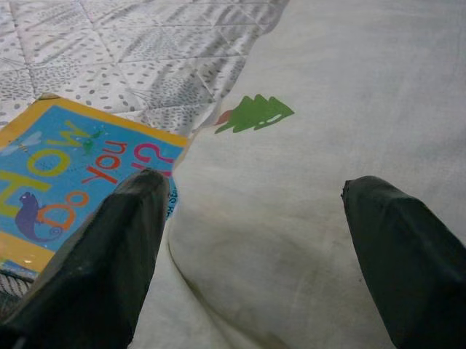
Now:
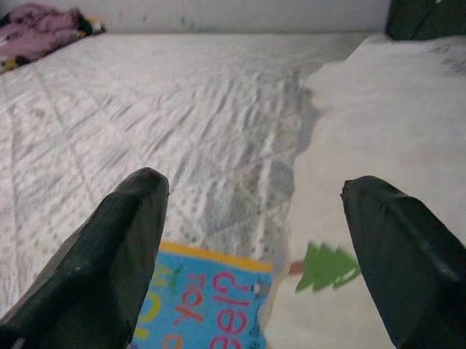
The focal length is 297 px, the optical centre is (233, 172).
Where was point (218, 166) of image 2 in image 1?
[179, 50]
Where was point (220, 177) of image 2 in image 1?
[178, 60]
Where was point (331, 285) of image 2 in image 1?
[253, 127]
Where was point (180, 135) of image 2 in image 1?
[145, 13]
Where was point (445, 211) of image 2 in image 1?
[392, 71]
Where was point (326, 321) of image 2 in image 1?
[237, 155]
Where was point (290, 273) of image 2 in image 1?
[216, 121]
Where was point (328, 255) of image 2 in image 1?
[259, 104]
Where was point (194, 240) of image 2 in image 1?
[132, 109]
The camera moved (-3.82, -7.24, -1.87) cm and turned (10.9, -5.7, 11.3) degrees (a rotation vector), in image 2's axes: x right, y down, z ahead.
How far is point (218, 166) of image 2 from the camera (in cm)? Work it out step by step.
Same point in image 1: (179, 50)
Lens distortion: small
With the camera's turn undone = (179, 50) rotated by (-10.9, 5.7, -11.3) degrees = (195, 122)
Shift in y = 122 − 166 = -44 px
Pixels from centre = 122 − 172 = -50 px
Depth = (focal length × move down − pixels from centre × move ahead) ÷ shift = (297 × (-7.24) − (-50) × (-1.87)) ÷ (-44) = (-2150.28 − 93.5) ÷ (-44) = -2243.78 ÷ (-44) = 51.0 cm
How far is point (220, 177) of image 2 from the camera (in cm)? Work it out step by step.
Same point in image 1: (178, 60)
Lens distortion: small
With the camera's turn undone = (178, 60) rotated by (-10.9, 5.7, -11.3) degrees = (196, 131)
Shift in y = 131 − 177 = -46 px
Pixels from centre = 131 − 172 = -41 px
Depth = (focal length × move down − pixels from centre × move ahead) ÷ shift = (297 × (-7.24) − (-41) × (-1.87)) ÷ (-46) = (-2150.28 − 76.67) ÷ (-46) = -2226.95 ÷ (-46) = 48.4 cm
